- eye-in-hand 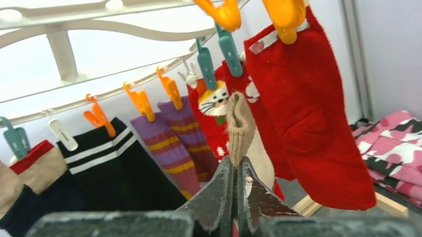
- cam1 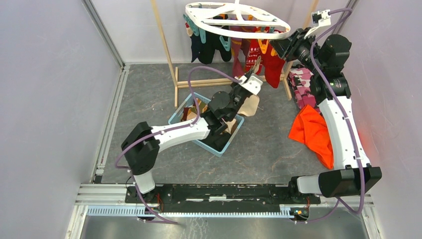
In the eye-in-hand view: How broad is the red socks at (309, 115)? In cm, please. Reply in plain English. Width-wise, the red socks at (309, 115) comes in at 7.3 cm.
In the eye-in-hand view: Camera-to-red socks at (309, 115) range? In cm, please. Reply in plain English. The distance from the camera to the red socks at (309, 115) is 25.8 cm.
